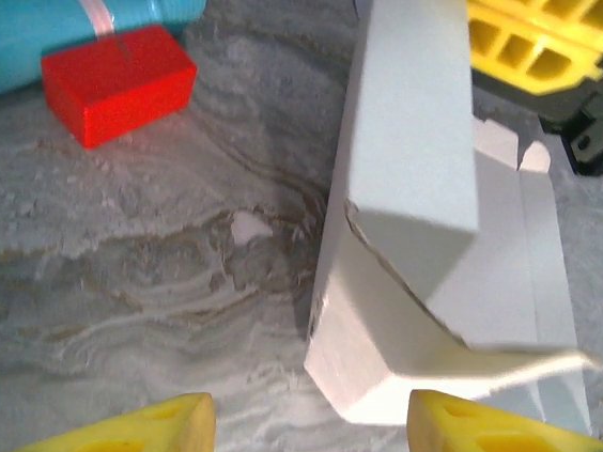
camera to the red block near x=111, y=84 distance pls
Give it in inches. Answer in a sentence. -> The range from the camera to the red block near x=111, y=84 is 7.0 inches.
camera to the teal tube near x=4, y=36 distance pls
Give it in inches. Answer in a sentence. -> The range from the camera to the teal tube near x=4, y=36 is 6.4 inches.
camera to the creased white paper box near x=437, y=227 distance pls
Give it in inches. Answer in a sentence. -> The range from the camera to the creased white paper box near x=437, y=227 is 3.4 inches.
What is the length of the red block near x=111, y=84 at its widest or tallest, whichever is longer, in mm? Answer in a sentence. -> At full length, the red block near x=111, y=84 measures close to 66 millimetres.
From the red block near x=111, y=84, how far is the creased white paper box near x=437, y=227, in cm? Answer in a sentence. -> distance from the red block near x=111, y=84 to the creased white paper box near x=437, y=227 is roughly 15.8 centimetres
